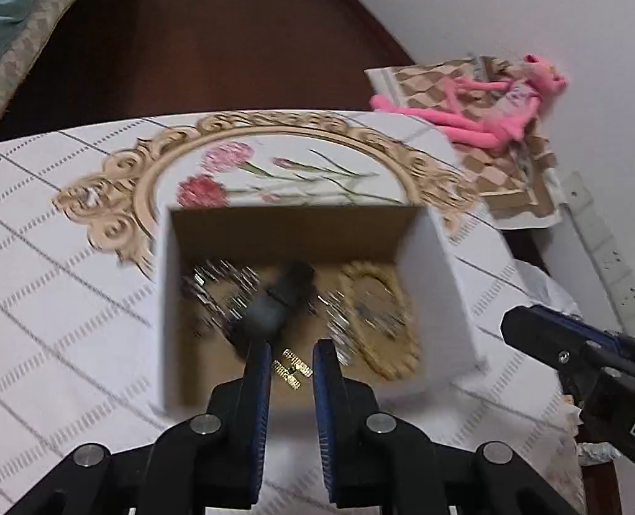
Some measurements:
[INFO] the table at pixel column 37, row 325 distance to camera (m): 0.221
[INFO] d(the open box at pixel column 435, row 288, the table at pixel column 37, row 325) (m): 0.286
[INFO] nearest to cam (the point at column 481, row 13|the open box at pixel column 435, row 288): open box at pixel column 435, row 288
